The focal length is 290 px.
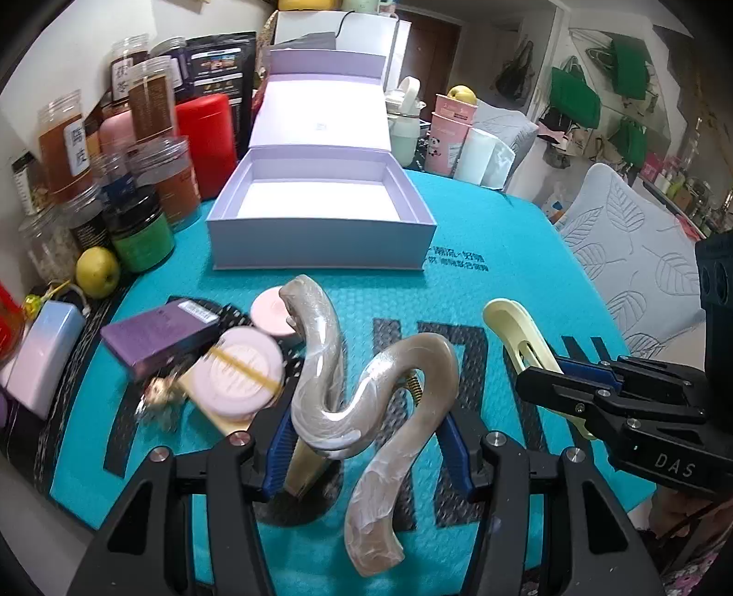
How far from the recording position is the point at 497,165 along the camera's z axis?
0.486 m

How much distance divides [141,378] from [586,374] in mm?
264

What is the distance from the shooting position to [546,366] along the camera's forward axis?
12.7 cm

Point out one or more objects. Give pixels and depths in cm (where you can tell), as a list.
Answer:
- yellow-green fruit [97,272]
- purple carton [158,336]: 15.4 cm
- open lavender box [320,228]: 25.0 cm

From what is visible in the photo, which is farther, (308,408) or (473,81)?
(473,81)

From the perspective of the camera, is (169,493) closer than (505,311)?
Yes

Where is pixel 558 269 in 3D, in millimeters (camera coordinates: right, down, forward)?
(297, -48, 367)

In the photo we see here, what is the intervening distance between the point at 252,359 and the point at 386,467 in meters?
0.099

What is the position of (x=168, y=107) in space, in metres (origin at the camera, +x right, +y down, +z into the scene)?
(-0.229, -0.226, 0.213)

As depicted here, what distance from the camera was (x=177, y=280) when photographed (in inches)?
9.53

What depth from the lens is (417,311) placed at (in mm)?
261

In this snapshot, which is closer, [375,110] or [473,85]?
[375,110]

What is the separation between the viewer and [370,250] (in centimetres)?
27.7

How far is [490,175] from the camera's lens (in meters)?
0.507

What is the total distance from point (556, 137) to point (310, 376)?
2.160 meters

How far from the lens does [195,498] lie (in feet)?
0.391

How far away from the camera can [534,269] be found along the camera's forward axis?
35.4 centimetres

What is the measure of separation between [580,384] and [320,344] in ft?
0.399
